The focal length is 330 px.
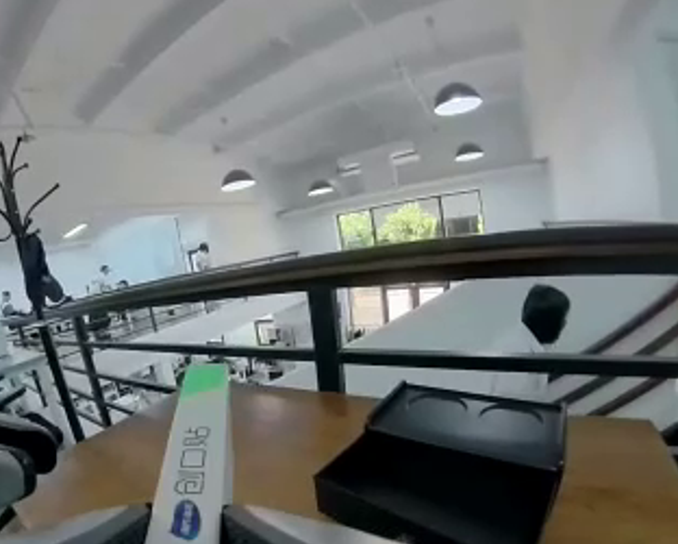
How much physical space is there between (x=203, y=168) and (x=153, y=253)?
5.792ft

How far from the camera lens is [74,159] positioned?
3.670 meters

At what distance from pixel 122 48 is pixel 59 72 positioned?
763 mm

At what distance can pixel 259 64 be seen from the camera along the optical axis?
4.209 m

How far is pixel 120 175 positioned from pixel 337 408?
5.149 m

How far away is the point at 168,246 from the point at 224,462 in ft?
18.938

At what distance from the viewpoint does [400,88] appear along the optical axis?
209.12 inches

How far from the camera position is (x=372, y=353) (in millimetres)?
784

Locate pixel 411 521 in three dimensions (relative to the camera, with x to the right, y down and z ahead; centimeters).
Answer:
(8.9, 22.7, 27.8)

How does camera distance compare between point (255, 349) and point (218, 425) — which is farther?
point (255, 349)

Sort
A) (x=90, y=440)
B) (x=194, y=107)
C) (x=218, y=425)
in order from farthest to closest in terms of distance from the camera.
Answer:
(x=194, y=107), (x=90, y=440), (x=218, y=425)

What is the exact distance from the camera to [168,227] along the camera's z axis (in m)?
5.153

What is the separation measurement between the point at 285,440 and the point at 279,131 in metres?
6.190

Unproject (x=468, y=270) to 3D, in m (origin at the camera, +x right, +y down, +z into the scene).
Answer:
(0.239, -0.007, 0.655)

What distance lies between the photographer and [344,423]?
0.582m

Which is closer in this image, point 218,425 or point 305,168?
point 218,425

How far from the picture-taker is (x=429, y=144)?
629.4cm

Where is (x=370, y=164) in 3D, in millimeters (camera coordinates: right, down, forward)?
(645, -2017, 6661)

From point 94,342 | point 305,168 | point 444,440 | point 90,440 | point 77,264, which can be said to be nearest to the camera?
point 444,440

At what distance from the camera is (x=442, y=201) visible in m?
6.633

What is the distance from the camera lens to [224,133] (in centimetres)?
553.3

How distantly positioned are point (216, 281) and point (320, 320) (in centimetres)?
32.0

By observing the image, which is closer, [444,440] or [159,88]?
[444,440]
